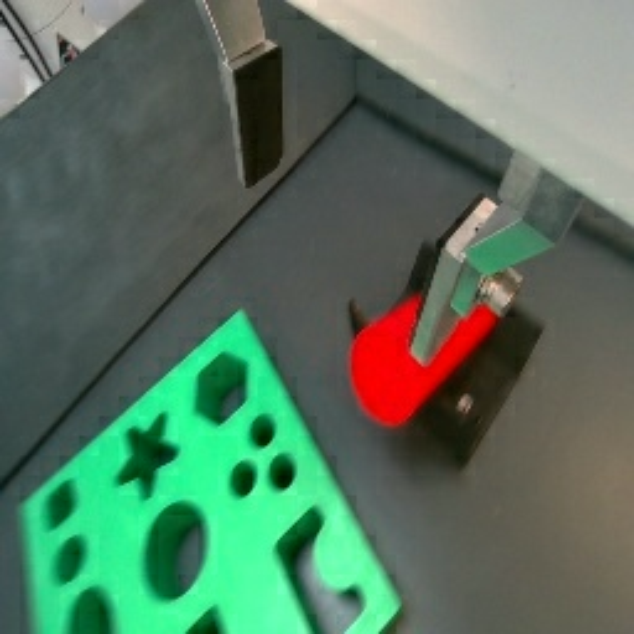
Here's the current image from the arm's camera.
Operator: Please report the distance between the lens and point (343, 107). (in inches)
Robot: 20.7 inches.
Operator: Which sits closer to the camera, point (612, 281) or point (541, 563), in this frame?
Robot: Point (541, 563).
Operator: How much distance separates the camera from point (362, 578)? (in inches)
Robot: 10.2 inches.
Operator: If I drew a straight line from point (343, 107) to point (370, 387), how long would it be? (in inches)
Robot: 14.5 inches.
